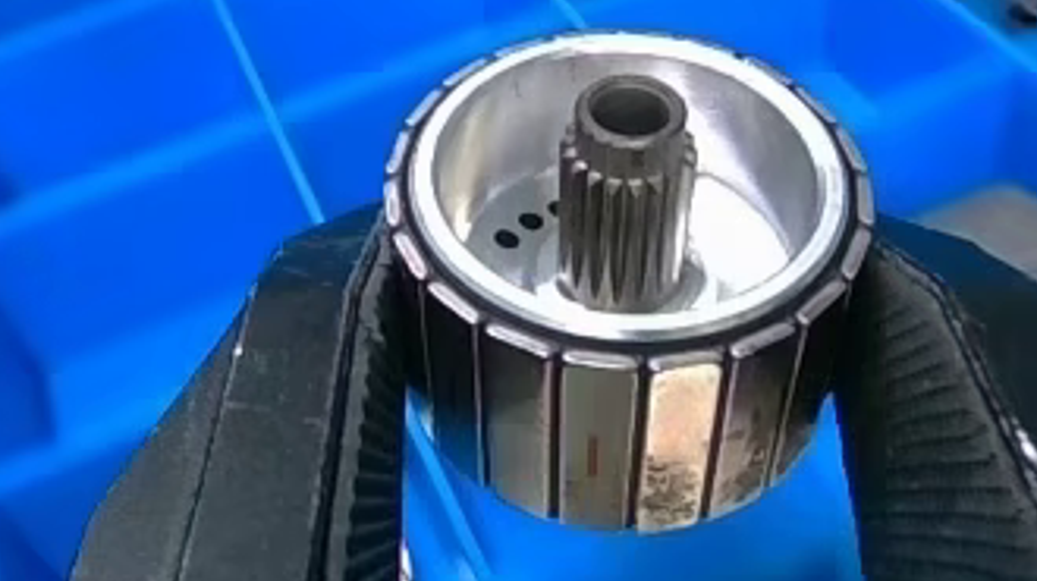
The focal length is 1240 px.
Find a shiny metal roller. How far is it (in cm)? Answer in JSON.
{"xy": [633, 218], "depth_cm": 8.3}
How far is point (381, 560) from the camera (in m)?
0.072
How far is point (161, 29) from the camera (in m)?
0.238
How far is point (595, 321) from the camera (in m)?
0.080
